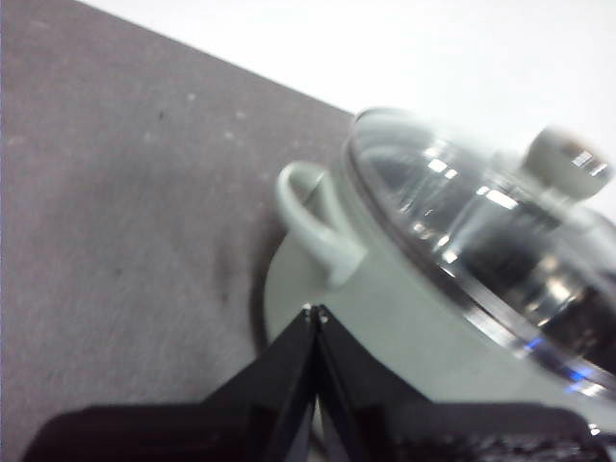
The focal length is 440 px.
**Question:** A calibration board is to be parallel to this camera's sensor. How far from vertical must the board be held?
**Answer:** 31 deg.

